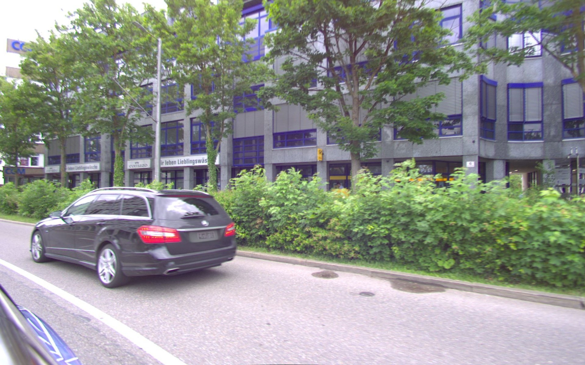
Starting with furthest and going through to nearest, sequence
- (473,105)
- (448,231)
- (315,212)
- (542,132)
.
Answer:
(542,132) → (473,105) → (315,212) → (448,231)

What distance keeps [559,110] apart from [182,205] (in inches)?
762

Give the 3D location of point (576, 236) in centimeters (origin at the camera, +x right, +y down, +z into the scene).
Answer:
(389, 72, 409)

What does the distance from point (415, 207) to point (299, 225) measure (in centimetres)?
255

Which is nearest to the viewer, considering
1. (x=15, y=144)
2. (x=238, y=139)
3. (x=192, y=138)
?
(x=238, y=139)

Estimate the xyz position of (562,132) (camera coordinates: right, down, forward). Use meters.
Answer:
(13.83, -2.41, 15.30)

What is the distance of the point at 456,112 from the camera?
1441cm

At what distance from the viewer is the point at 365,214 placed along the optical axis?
5821mm

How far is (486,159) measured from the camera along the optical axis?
15.8 meters

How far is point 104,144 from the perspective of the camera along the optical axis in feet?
94.3

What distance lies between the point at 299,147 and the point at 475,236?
46.4ft

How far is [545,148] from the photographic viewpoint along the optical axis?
15.7 meters

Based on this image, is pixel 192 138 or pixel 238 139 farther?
pixel 192 138

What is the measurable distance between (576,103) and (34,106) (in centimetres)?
3410

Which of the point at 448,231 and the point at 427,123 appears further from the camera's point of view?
the point at 427,123

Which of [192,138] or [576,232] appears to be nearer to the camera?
[576,232]

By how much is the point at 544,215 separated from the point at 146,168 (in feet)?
86.2

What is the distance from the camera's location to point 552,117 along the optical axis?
1555 cm

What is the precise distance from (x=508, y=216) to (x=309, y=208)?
3.64 m

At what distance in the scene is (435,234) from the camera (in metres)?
4.97

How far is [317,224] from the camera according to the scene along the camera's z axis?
6.35 m

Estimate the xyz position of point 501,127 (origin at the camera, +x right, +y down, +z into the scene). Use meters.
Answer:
(11.12, -2.74, 15.84)

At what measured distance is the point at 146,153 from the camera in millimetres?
25862
